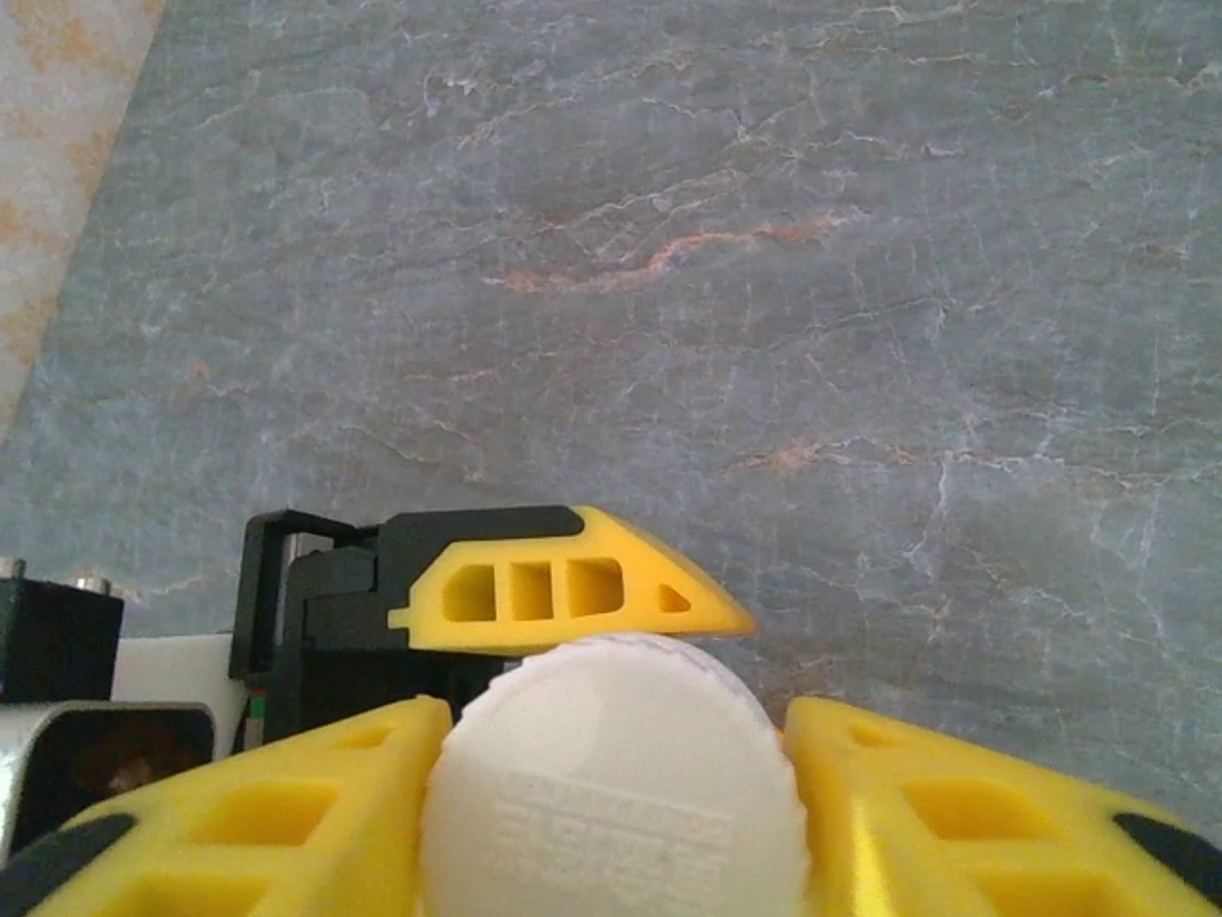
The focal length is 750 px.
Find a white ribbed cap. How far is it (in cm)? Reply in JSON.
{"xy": [613, 782], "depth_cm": 7.8}
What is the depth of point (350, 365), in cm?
42.2
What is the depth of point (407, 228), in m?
0.418
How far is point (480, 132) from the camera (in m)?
0.405
